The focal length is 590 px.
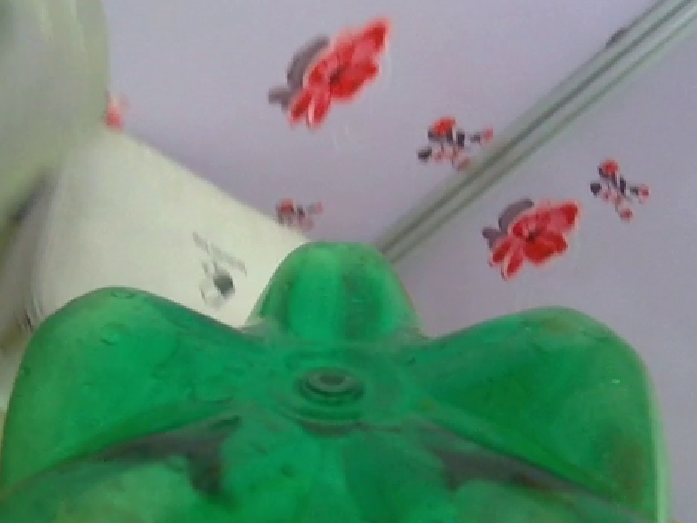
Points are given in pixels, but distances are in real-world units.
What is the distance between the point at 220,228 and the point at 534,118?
1.348ft

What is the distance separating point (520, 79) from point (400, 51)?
173 mm

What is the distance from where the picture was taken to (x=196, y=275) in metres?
0.420

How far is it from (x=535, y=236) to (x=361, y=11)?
35.3 cm

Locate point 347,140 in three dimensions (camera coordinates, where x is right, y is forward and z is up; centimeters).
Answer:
(-0.2, 60.3, 12.3)

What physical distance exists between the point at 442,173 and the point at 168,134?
356mm

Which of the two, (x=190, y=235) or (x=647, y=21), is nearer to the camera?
(x=190, y=235)

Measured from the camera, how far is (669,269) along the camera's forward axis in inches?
24.25

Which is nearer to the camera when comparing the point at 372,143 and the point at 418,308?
the point at 372,143

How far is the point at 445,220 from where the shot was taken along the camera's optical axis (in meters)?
0.769

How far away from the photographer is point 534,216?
708 mm

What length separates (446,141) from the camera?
67.7cm

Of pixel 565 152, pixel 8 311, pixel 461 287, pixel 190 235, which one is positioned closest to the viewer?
pixel 8 311

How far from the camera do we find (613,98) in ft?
2.203

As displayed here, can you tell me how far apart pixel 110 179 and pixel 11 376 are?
0.155 m

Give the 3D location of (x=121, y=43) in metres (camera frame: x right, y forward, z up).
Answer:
(-0.161, 0.410, 0.154)

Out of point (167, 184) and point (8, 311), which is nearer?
point (8, 311)

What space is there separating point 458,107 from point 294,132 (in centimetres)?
18.8

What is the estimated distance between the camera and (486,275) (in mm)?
734

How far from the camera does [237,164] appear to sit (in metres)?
0.562

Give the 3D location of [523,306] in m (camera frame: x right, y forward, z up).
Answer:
(0.207, 0.701, -0.054)

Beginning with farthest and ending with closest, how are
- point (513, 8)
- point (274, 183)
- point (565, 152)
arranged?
point (565, 152), point (274, 183), point (513, 8)

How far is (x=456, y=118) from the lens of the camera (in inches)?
25.59
